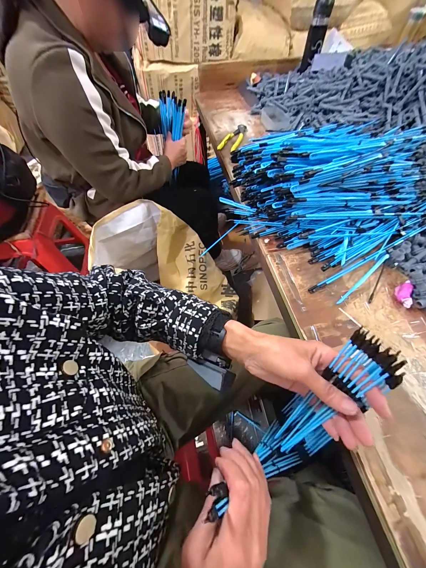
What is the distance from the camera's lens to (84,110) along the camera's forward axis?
0.48 m

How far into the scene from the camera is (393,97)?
2.137 ft

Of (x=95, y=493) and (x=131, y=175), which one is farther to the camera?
(x=131, y=175)

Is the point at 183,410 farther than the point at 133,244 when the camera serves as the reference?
No

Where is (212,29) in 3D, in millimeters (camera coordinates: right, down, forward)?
(-7, -1971, 1710)

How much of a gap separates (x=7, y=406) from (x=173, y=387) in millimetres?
295

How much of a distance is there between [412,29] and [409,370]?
4.635 feet

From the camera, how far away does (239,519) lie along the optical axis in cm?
19.3

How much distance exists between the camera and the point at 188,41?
176.0 centimetres

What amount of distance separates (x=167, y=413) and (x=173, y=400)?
0.03 metres

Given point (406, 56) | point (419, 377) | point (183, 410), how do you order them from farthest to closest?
point (406, 56) > point (183, 410) > point (419, 377)

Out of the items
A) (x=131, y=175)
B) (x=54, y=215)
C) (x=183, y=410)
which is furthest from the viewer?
(x=54, y=215)

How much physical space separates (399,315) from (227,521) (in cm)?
38.8

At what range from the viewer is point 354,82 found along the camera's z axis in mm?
740

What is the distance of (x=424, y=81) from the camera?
609 millimetres

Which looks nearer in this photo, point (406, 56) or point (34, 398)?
point (34, 398)

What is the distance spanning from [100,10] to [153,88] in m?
1.71

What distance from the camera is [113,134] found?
0.55m

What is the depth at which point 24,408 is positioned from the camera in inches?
6.74

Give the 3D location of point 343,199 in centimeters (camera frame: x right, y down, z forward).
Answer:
(24.6, -16.0, 41.9)

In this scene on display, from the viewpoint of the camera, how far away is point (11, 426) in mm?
158

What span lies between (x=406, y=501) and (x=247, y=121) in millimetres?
1035

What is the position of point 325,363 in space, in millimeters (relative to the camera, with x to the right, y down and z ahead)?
(128, 90, 252)
